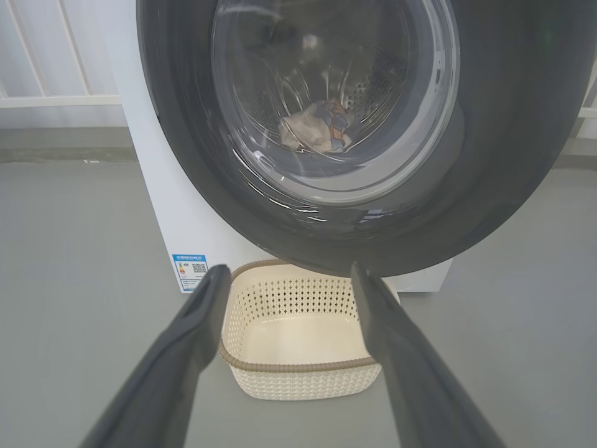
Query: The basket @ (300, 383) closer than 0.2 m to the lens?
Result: Nope
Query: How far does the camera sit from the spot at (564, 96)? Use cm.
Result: Looks like 22 cm.
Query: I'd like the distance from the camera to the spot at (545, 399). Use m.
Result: It's roughly 0.48 m from the lens.
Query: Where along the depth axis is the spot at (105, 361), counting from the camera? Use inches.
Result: Maybe 21 in.
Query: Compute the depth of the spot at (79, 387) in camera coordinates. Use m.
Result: About 0.50 m from the camera.
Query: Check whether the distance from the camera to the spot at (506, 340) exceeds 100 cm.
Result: Nope
